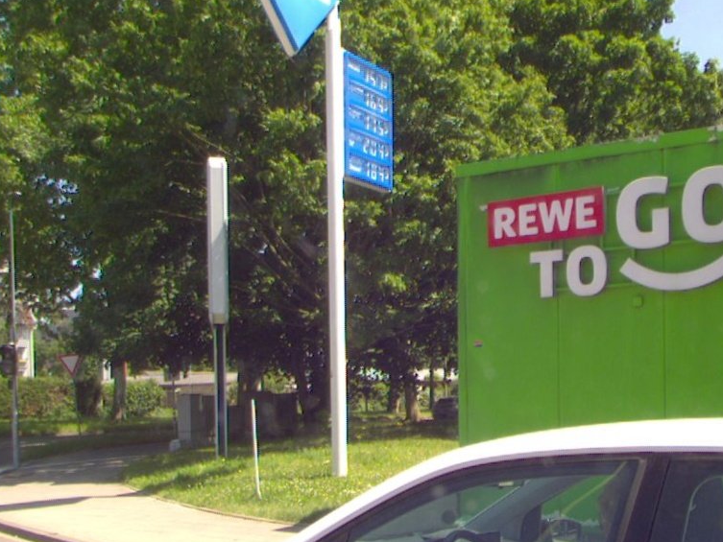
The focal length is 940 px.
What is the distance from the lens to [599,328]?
368 inches

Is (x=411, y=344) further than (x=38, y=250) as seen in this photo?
No

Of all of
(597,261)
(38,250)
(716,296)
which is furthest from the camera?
(38,250)

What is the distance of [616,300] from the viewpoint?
929cm

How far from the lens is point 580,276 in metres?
9.42

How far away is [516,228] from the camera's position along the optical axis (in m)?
9.89

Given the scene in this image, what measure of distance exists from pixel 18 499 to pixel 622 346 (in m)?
9.90

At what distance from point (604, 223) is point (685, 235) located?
789 millimetres

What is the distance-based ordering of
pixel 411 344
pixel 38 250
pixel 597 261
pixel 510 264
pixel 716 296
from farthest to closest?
pixel 38 250 → pixel 411 344 → pixel 510 264 → pixel 597 261 → pixel 716 296

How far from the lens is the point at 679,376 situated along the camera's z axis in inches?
348

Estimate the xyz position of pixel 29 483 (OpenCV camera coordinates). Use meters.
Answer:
(-6.28, 3.87, 17.87)

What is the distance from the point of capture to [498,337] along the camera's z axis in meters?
10.0

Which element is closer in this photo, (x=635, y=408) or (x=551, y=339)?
(x=635, y=408)

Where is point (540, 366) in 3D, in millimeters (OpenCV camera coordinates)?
(1869, 956, 9680)

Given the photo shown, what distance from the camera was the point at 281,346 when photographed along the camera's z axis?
89.2 ft

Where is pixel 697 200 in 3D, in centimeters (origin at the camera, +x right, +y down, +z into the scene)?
(315, -63, 882)

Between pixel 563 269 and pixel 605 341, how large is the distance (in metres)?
0.84

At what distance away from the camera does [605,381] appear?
9.26 meters

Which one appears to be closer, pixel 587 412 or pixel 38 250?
pixel 587 412

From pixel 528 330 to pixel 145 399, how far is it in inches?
2463

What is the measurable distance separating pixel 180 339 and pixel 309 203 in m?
11.3

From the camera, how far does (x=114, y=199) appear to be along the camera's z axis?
21.5 m

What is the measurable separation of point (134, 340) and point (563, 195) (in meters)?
14.7
